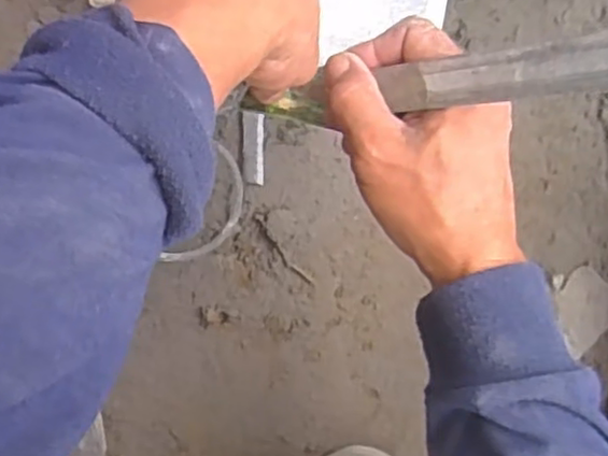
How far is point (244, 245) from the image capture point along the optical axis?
0.649 meters

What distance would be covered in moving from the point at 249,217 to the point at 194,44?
410mm

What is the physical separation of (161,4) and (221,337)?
0.448 meters

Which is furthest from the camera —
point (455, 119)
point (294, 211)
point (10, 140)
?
point (294, 211)

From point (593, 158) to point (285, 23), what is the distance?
490mm

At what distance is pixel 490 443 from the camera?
12.66 inches

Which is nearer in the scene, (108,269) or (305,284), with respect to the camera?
(108,269)

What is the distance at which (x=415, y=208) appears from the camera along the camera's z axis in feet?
1.130

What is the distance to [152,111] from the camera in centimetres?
20.6

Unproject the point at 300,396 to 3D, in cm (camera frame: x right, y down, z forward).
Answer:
(-0.4, 15.7, 66.7)

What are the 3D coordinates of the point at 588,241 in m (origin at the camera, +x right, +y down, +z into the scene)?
(0.262, 0.012, 0.689)

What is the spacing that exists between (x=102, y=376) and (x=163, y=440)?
0.489 metres

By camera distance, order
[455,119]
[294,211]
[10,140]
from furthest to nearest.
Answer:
[294,211]
[455,119]
[10,140]

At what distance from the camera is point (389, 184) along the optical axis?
347 mm

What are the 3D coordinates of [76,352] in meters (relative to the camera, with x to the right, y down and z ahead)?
(-0.059, 0.032, 0.180)

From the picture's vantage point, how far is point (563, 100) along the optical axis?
67.9cm

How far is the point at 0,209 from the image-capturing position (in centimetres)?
17.0

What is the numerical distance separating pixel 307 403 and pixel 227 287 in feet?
0.434

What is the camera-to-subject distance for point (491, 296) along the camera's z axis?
33.0 cm

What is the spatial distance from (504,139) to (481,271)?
70 mm

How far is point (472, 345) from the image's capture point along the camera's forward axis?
1.091 feet

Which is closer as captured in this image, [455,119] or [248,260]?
[455,119]

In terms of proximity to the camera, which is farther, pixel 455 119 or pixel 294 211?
pixel 294 211
